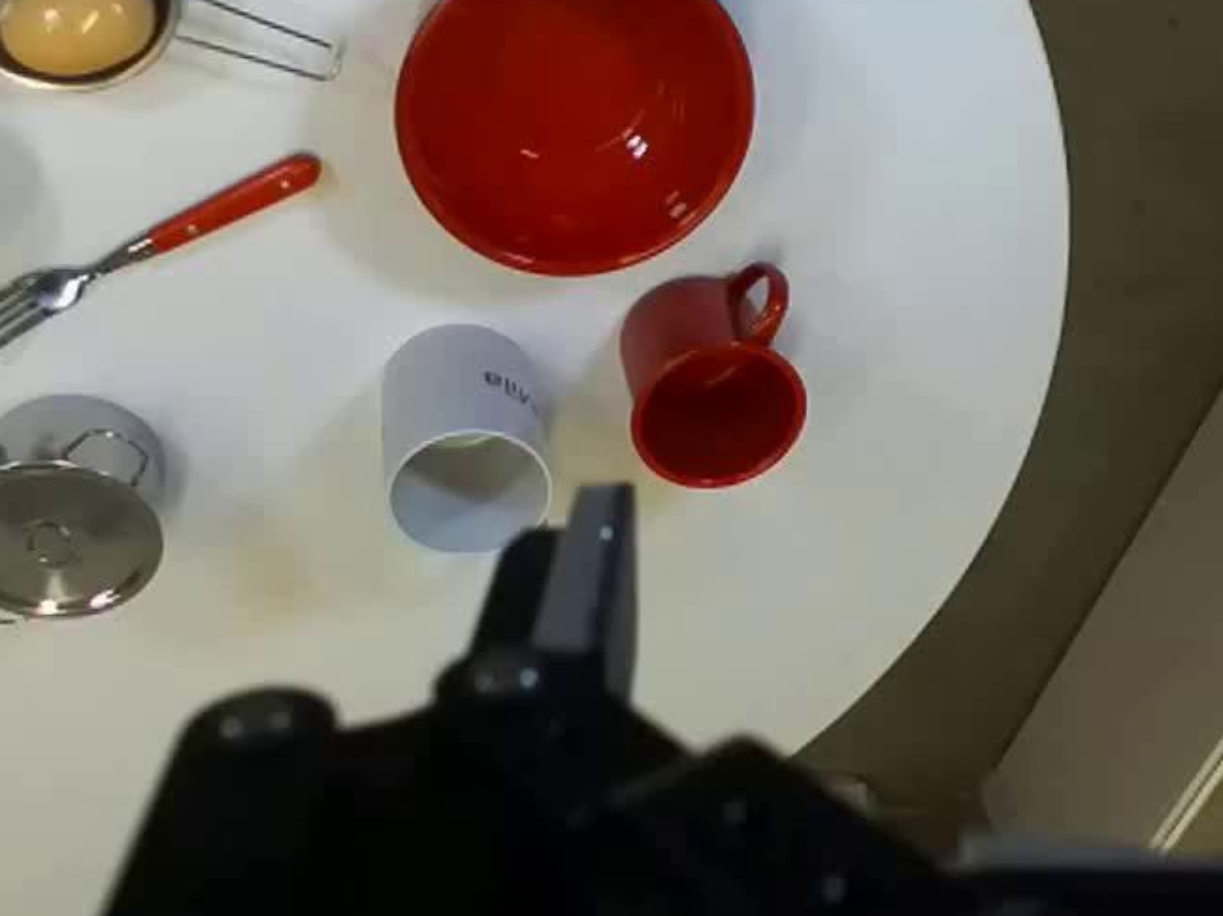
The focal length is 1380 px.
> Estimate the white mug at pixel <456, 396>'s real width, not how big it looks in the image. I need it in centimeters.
About 8.0 cm across.
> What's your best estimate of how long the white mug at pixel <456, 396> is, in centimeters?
It's about 11.9 cm long.
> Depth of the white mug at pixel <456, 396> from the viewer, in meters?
Somewhere near 0.693 m.
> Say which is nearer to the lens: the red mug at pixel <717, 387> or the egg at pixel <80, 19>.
The closer one is the egg.
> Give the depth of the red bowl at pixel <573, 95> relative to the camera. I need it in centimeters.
Depth: 66.4 cm.
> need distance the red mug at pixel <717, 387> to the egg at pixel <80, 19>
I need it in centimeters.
I'd say 33.7 cm.
